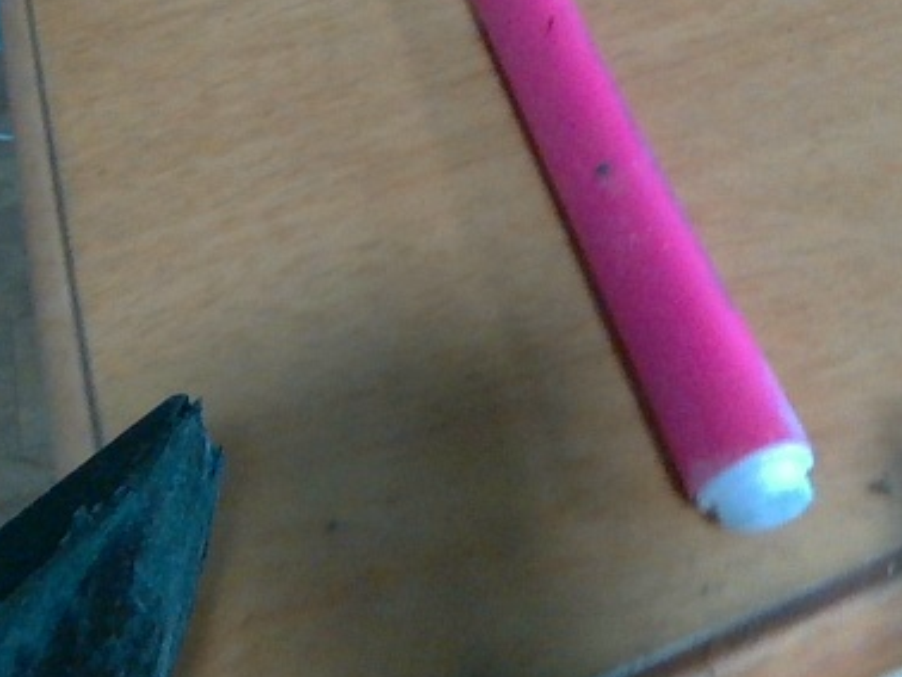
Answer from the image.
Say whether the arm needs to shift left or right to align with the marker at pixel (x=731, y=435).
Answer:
right
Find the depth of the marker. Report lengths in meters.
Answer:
around 0.109 meters
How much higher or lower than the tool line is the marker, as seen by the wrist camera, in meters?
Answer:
down: 0.007 meters
